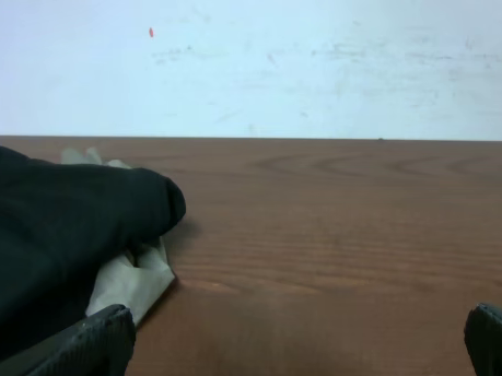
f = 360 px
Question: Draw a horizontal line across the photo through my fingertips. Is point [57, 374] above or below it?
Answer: below

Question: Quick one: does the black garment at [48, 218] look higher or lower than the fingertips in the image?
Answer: higher

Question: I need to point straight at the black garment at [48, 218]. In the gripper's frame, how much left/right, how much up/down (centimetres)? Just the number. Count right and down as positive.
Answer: (-16.4, 4.0)

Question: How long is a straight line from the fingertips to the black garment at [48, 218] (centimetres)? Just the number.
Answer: 21.1

